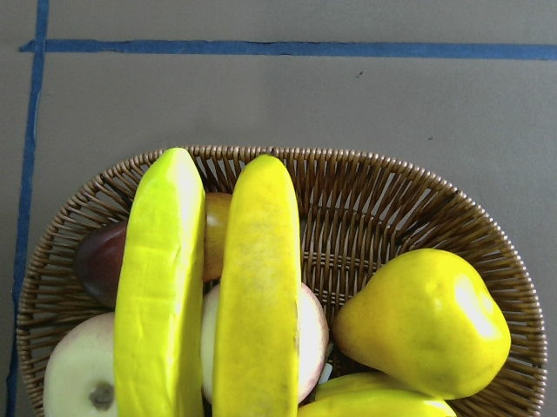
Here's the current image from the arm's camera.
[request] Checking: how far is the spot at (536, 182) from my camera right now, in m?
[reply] 0.262
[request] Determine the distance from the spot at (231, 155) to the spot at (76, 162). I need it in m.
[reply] 0.139
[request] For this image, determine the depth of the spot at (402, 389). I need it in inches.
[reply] 8.4
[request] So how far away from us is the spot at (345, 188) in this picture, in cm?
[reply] 25.2
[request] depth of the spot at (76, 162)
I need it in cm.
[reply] 30.2
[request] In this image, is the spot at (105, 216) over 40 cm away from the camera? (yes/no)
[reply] no
